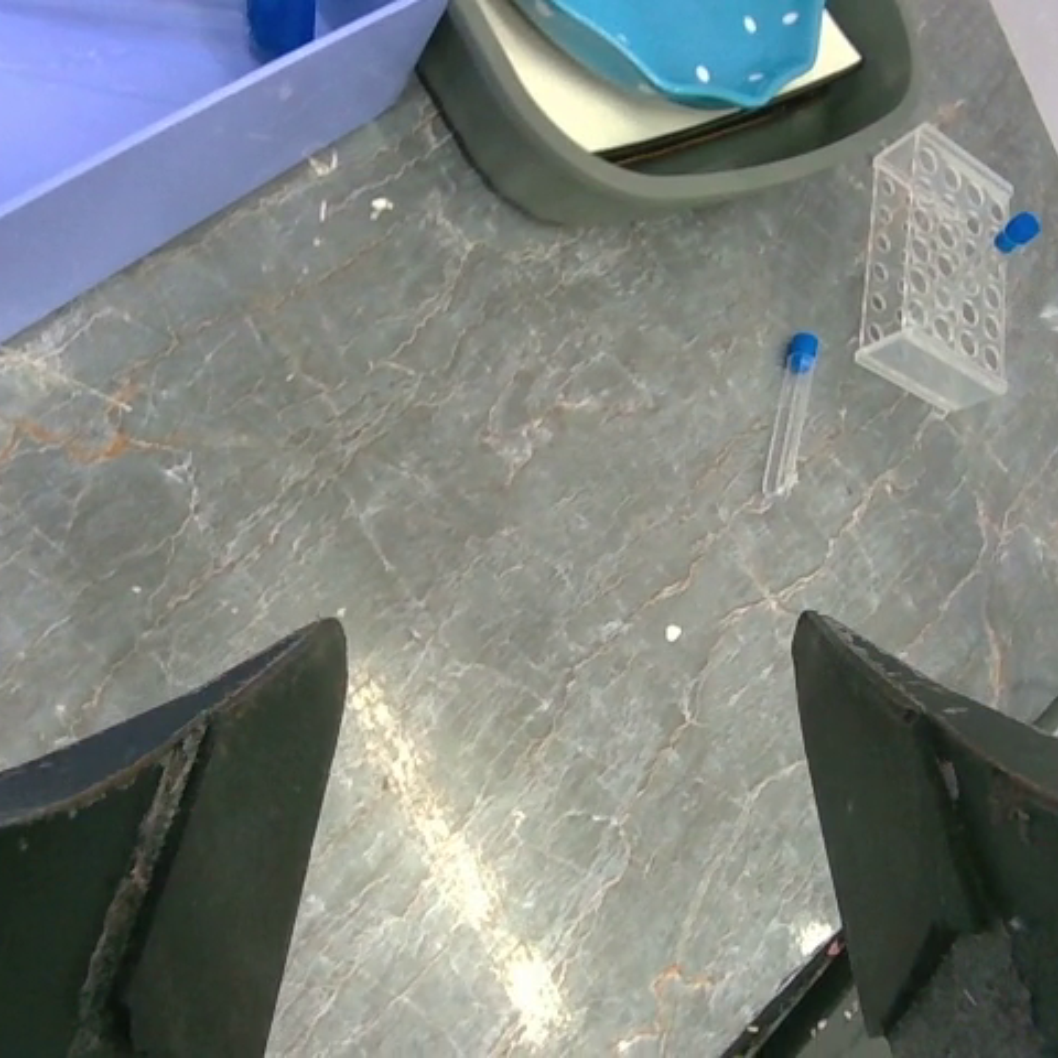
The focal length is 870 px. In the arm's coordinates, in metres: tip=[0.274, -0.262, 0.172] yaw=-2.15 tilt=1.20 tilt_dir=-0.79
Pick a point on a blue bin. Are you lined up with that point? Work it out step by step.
Blue bin: pixel (45, 109)
Spot straight below the gripper: (340, 704)
Gap right in the picture ≈ -0.110 m
Gap up in the picture ≈ 0.180 m
Picture right, in the arm's axes = (cos(yaw), sin(yaw)) = (cos(-2.15), sin(-2.15)) = (-0.547, -0.837)
Picture up, in the arm's axes = (-sin(yaw), cos(yaw)) = (0.837, -0.547)
Move = gap right · picture right + gap up · picture up = -0.110 · (-0.547, -0.837) + 0.180 · (0.837, -0.547) = (0.211, -0.006) m
Goal = tip + move = (0.274, -0.262) + (0.211, -0.006) = (0.485, -0.268) m
Distance to move = √(0.211² + (-0.006)²) = 0.211 m
Lined up (within 0.02 m)? 0.211 ≥ 0.02, so no
